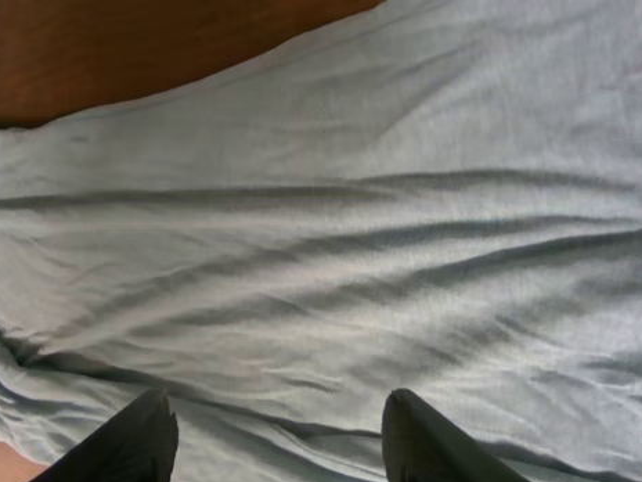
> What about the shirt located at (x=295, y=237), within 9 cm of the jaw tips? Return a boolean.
false
